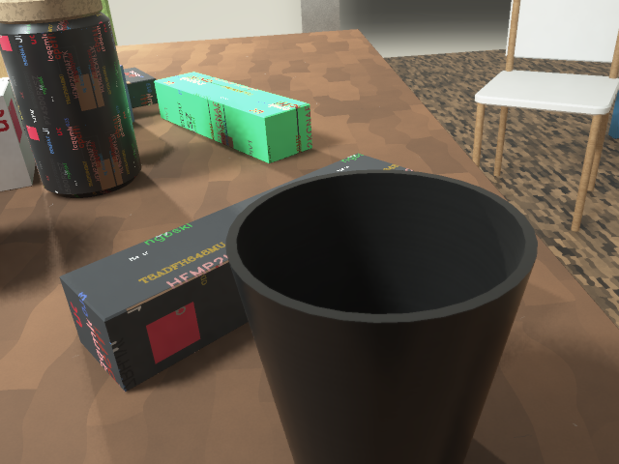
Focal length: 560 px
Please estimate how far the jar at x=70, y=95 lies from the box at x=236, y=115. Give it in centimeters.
13.2
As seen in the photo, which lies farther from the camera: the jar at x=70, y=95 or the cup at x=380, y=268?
jar
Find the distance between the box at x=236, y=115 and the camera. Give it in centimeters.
45.6
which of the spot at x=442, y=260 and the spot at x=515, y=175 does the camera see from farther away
spot at x=515, y=175
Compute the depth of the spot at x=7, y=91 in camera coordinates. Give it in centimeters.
41.9
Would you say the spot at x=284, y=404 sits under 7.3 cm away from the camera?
no
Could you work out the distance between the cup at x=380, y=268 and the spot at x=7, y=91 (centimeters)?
35.3
